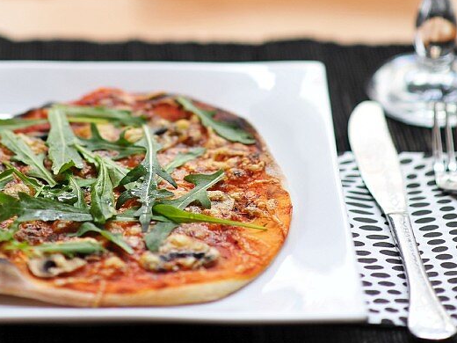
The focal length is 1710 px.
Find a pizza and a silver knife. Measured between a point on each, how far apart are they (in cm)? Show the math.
Pizza: at (86, 201), depth ≈ 88.9 cm
Silver knife: at (397, 215), depth ≈ 92.3 cm
Gap across the image ≈ 16.8 cm
Depth gap = 92.3 − 88.9 = 3.4 cm
Total distance = √(gap across the image² + depth gap²) = √(16.8² + 3.4²) = 17.1 cm
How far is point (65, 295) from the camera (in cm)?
83.4
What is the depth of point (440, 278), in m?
0.891
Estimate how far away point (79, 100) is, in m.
0.984
